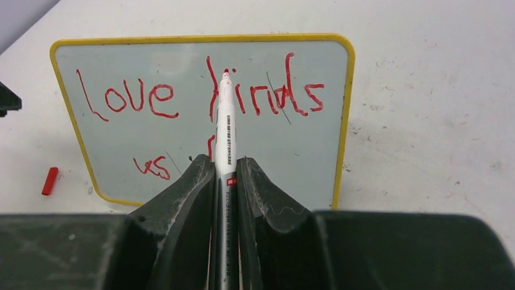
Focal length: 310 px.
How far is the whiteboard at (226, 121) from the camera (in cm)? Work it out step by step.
Actual size ≈ 29.5 cm
Edges: (72, 121), (347, 121)
Size in pixels = 347 - 72 = 275 px
Distance = focal length · actual size / size in pixels = 310 · 29.5 / 275 = 33.3 cm
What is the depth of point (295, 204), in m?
0.083
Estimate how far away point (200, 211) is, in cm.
8.6
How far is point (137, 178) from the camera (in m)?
0.367
